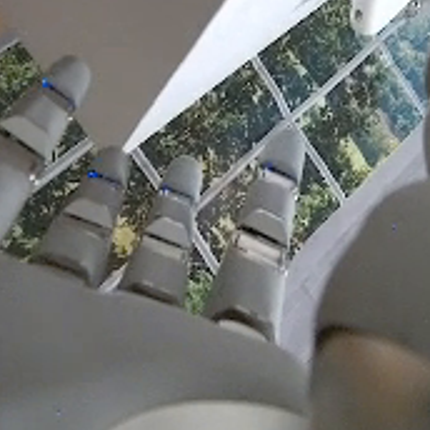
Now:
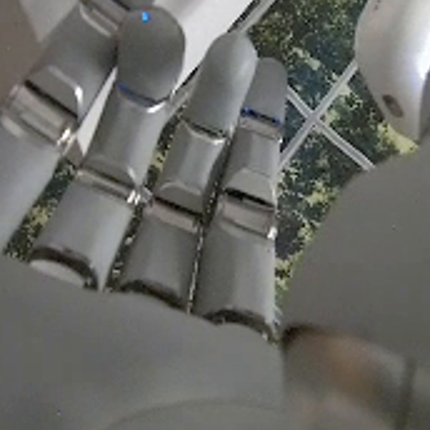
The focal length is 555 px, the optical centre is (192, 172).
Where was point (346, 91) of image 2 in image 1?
[321, 102]
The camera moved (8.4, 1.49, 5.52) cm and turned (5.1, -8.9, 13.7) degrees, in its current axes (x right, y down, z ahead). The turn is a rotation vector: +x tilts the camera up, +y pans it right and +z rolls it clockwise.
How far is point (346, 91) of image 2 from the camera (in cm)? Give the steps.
In image 1: (321, 102)
Lens distortion: small, but non-square pixels can throw off triangulation
Depth by eye ≈ 66.4 cm
